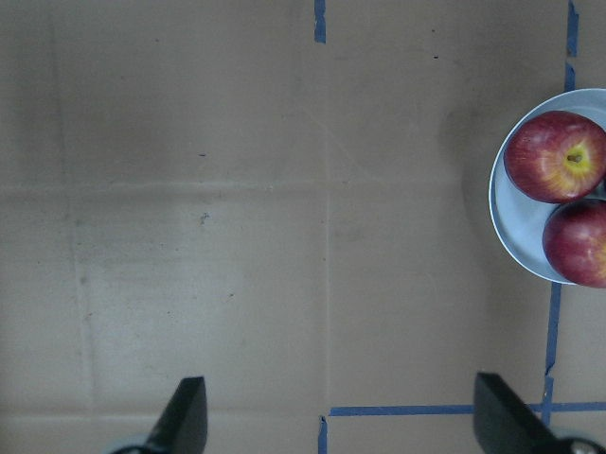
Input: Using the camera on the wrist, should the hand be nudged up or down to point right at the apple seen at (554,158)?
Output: Up.
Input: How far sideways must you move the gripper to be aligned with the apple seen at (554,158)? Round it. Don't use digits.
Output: Nineteen centimetres right.
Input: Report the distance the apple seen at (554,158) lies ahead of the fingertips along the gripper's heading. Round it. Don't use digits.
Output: Twenty-one centimetres.
